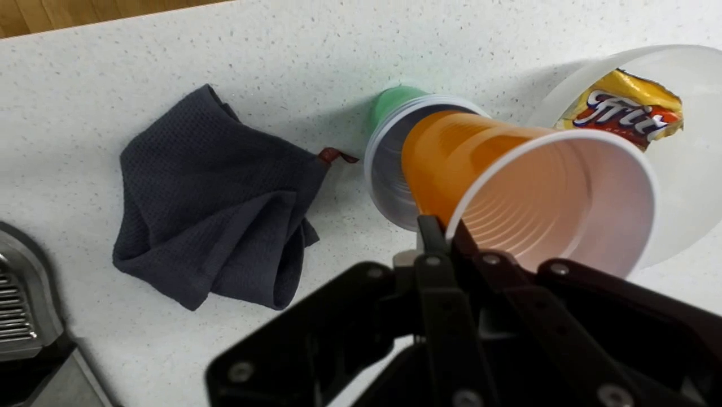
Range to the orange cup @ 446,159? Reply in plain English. The distance between the lens and the orange cup @ 446,159 is 18.3 centimetres.
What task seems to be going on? The gripper seems to be stacking or unstacking cups.
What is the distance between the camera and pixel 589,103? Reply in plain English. Pixel 589,103 has a depth from the camera of 34.0 centimetres.
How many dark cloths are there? There is one dark cloth.
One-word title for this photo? Cups
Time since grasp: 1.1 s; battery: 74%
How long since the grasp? It has been 1.1 s since the grasp.
